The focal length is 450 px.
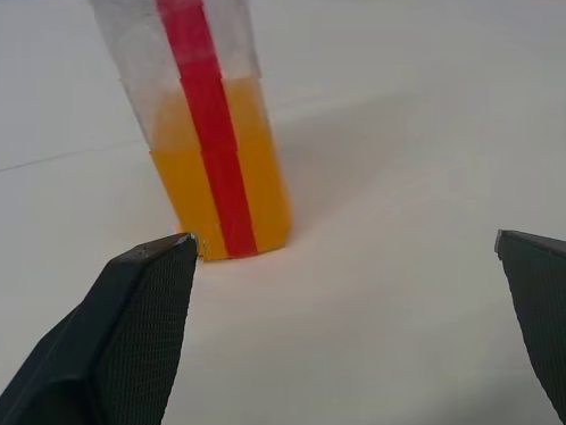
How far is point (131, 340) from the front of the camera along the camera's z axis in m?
0.07

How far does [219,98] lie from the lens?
156 mm

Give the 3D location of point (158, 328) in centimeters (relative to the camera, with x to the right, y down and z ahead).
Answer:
(-2.1, 2.0, 7.9)

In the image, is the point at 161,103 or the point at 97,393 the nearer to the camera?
the point at 97,393

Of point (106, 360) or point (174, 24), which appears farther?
point (174, 24)

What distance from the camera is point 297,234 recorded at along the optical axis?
198 millimetres

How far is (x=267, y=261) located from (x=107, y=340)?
0.419 feet

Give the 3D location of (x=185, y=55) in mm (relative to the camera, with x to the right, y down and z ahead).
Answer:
(-31, -51, 147)

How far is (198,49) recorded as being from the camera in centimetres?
14.6

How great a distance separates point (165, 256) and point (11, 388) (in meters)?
0.03

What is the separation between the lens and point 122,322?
0.217ft

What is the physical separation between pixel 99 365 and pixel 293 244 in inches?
5.38

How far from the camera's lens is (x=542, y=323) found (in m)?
0.08

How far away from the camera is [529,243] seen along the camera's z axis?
0.09 meters

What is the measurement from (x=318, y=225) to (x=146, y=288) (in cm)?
13.0

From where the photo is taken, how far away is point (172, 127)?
161mm
